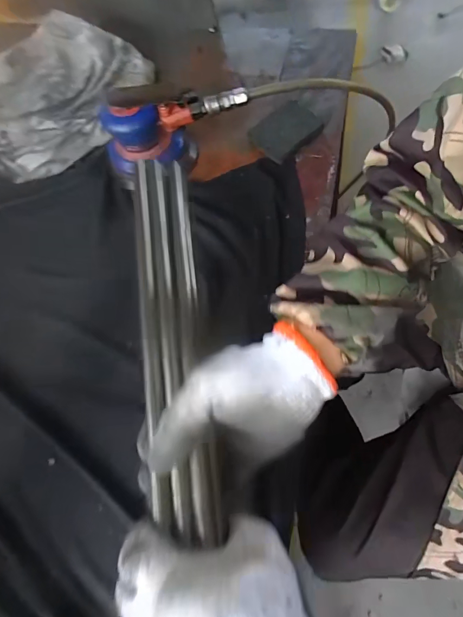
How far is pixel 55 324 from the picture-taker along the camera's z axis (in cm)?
45.4

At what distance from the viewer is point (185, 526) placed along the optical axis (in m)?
0.270

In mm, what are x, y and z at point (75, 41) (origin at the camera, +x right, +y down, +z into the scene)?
(-213, -384, 494)

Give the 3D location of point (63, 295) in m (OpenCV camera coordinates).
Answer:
(-0.187, -0.026, 0.460)

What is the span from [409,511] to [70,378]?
0.419 meters

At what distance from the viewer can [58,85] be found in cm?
47.9

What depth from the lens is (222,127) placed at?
477mm

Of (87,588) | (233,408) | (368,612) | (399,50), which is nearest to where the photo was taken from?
(233,408)

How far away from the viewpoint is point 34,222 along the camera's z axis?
0.503 metres

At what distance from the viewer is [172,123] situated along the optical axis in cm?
42.1

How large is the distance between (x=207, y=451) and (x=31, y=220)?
38.9cm

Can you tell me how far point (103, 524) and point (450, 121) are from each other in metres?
0.445

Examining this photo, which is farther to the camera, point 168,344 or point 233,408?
point 168,344

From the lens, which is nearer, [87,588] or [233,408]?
[233,408]

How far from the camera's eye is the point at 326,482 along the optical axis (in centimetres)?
51.1

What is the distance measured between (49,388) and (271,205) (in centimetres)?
31.6

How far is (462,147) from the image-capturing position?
0.215 m

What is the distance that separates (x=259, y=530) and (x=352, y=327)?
5.93 inches

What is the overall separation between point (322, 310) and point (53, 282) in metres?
0.344

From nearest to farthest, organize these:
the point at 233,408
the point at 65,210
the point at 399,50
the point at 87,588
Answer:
the point at 233,408 → the point at 87,588 → the point at 65,210 → the point at 399,50

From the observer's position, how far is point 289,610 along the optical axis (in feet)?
0.751

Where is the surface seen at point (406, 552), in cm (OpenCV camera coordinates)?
(21.3, 27.8, 43.9)

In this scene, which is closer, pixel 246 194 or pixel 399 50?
pixel 246 194
